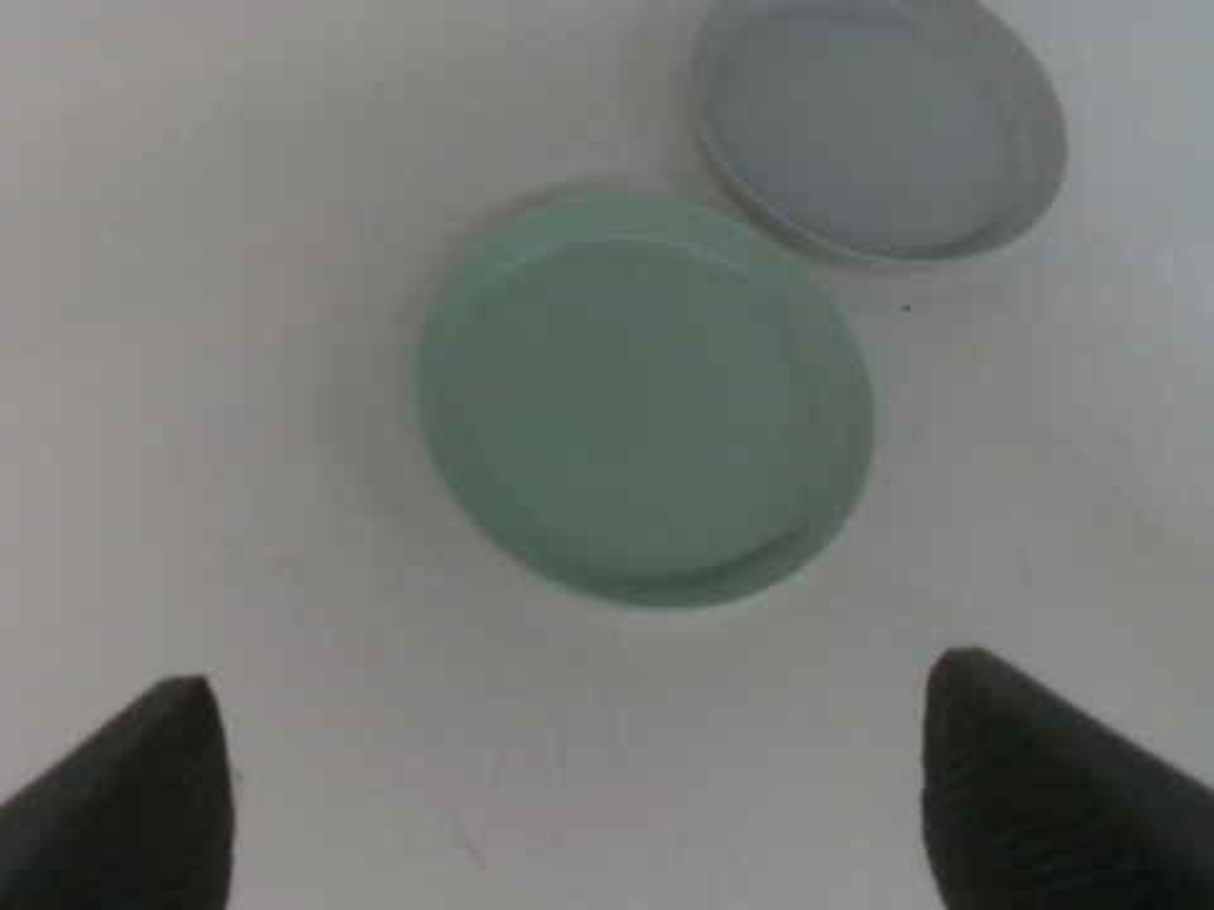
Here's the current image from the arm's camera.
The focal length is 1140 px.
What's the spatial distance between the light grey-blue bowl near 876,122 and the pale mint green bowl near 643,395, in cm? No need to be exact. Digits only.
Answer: 23
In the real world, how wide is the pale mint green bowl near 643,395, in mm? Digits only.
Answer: 182
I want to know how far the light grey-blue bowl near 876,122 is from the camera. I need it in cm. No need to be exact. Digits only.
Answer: 58
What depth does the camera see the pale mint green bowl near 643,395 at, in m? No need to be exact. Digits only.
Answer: 0.46
